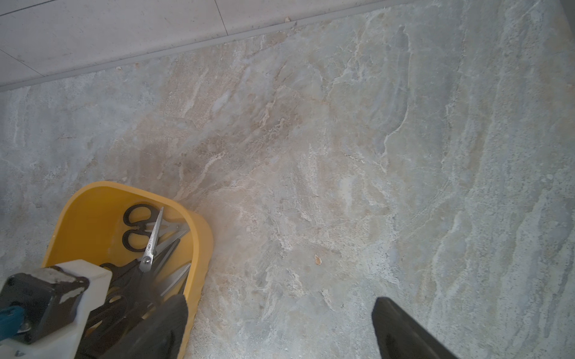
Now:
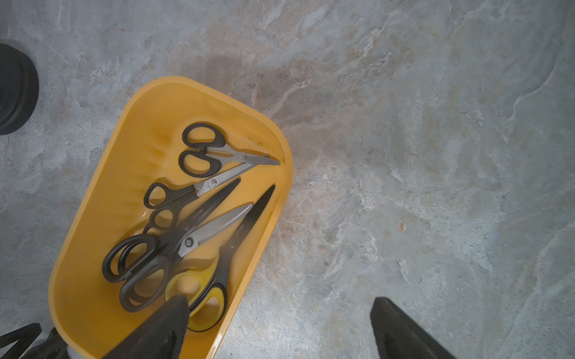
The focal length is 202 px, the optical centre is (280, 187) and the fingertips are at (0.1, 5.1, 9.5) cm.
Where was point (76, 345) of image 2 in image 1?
out of view
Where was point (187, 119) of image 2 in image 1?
[125, 204]
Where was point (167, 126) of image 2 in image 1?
[107, 215]
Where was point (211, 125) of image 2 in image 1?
[147, 204]
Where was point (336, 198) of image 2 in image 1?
[260, 246]
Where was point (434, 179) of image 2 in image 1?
[336, 214]
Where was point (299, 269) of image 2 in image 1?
[239, 317]
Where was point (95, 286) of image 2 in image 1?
out of view
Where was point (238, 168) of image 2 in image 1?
[173, 237]
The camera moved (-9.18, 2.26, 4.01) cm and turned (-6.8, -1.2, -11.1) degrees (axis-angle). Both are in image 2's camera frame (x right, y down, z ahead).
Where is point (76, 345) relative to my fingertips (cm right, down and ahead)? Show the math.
In image 1: out of view, so can't triangulate
Depth ≈ 17.6 cm
Right of the camera ≈ -17.9 cm
Down from the camera ≈ 12.8 cm
From the fingertips = (right, down, depth) - fingertips = (-17.9, 12.8, 17.6) - (0.1, 5.1, 9.5) = (-18.0, 7.7, 8.1) cm
If I closed now, would that point be between the fingertips? no
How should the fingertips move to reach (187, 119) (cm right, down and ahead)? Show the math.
In image 1: (125, 204)
Lens distortion: small
With the camera's turn undone = (125, 204) rotated by (6.8, 1.2, 11.1) degrees = (133, 151)
Disparity in x = 133 - 187 = -54 px
Pixels from centre = 133 - 280 = -147 px
Depth = (focal length · move right - pixels from centre · move ahead) / disparity = (202 · (-9.18) - (-147) · 4.01) / (-54) = (-1854.36 - (-589.47)) / (-54) = -1264.89 / (-54) = 23.4 cm
Right of the camera ≈ -10.7 cm
Down from the camera ≈ -7.4 cm
From the fingertips = (right, down, depth) - fingertips = (-10.7, -7.4, 23.4) - (0.1, 5.1, 9.5) = (-10.8, -12.5, 13.9) cm
If I closed now, would that point be between the fingertips? no
